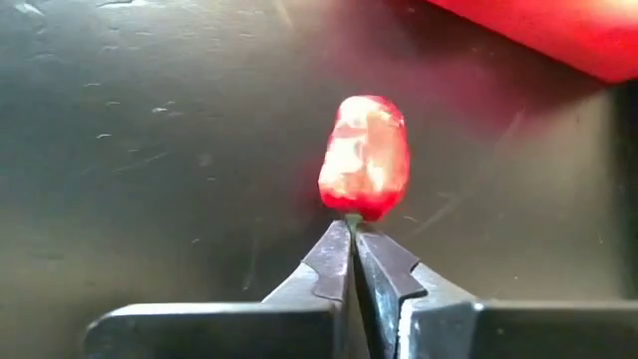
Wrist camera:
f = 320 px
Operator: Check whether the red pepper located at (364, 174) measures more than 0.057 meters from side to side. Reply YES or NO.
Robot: NO
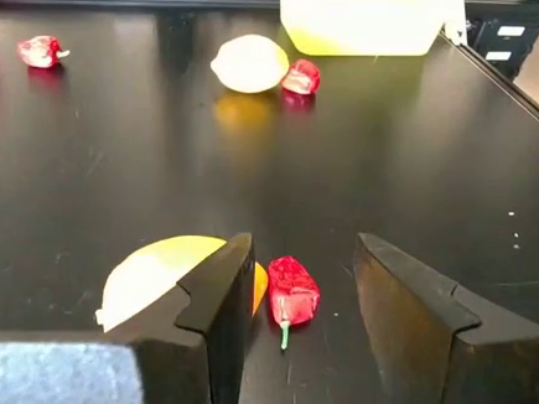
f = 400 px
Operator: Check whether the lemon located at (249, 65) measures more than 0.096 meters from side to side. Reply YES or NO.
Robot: NO
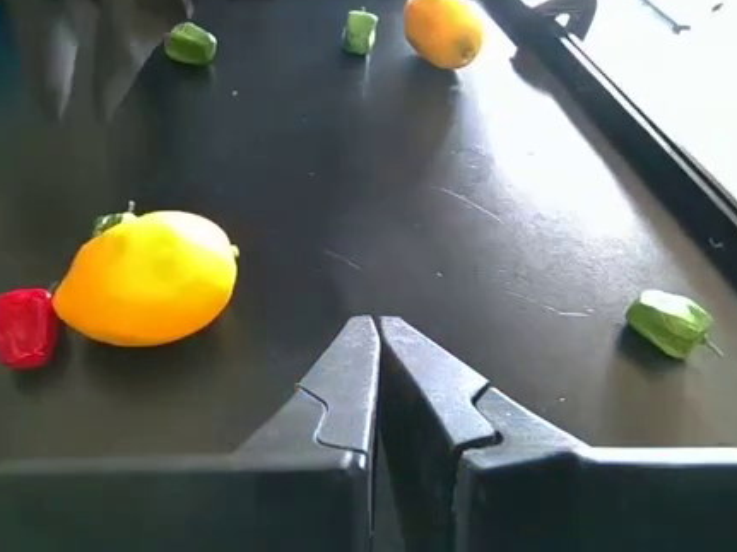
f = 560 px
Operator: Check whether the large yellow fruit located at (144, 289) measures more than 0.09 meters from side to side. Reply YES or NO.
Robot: NO
